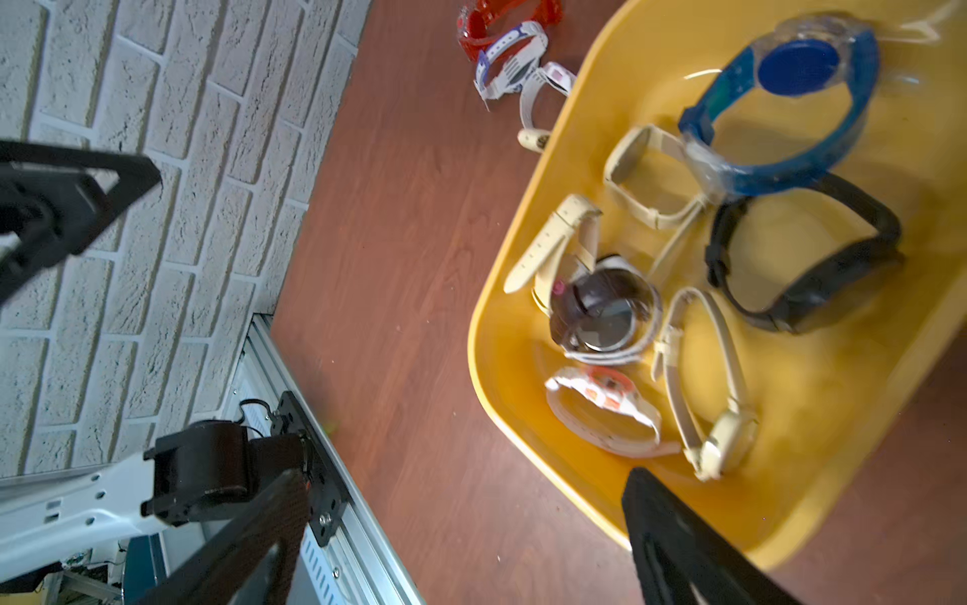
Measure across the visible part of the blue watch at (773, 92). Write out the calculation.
Actual size: about 7.0 cm
Edges: (739, 52), (835, 164)
Size in the image = sqrt((835 - 739)^2 + (164 - 52)^2) = 148 px
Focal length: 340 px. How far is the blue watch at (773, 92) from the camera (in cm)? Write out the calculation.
Distance = focal length * actual size / size in the image = 340 * 7.0 / 148 = 16.1 cm
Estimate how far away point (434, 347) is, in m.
0.326
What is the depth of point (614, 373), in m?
0.206
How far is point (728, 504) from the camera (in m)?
0.155
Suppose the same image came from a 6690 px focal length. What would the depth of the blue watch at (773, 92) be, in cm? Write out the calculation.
Distance = focal length * actual size / size in the image = 6690 * 7.0 / 148 = 316.4 cm
